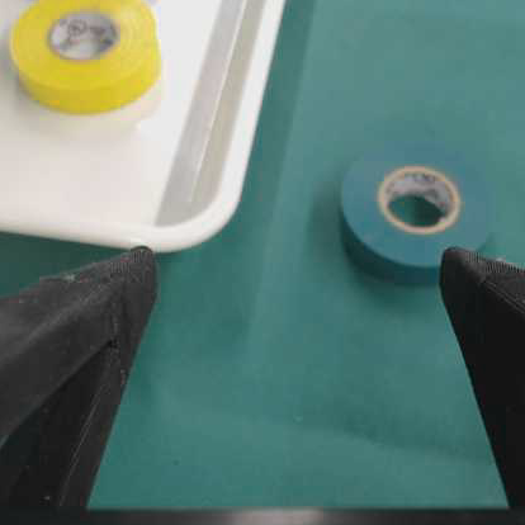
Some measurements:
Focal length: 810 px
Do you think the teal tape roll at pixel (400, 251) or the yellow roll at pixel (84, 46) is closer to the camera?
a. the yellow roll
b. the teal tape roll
b
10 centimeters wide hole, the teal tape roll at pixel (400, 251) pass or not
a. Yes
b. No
a
